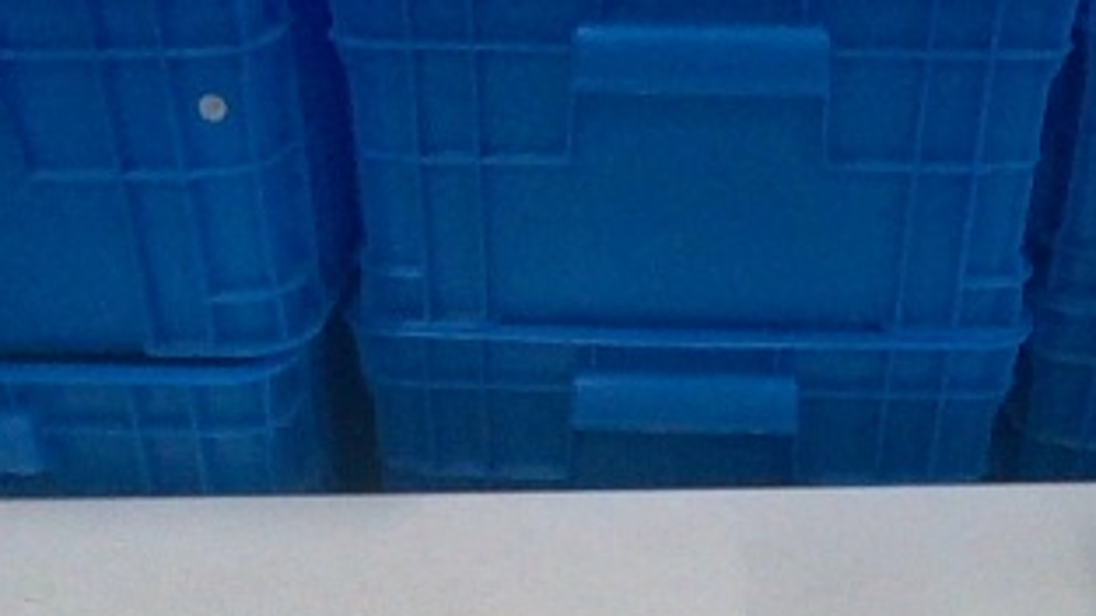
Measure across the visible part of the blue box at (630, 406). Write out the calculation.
Real span ≈ 29.1 cm
Endpoints: (375, 402), (994, 412)
Span in the image = √((994 − 375)² + (412 − 402)²) = 619 px
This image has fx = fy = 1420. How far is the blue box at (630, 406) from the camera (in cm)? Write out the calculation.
Distance from the camera = focal length × real span ÷ span in the image = 1420 × 29.1 ÷ 619 = 66.8 cm
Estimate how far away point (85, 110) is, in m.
0.546
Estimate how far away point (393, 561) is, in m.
0.573
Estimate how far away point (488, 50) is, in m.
0.578
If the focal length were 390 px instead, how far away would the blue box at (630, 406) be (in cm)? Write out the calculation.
Distance from the camera = focal length × real span ÷ span in the image = 390 × 29.1 ÷ 619 = 18.3 cm
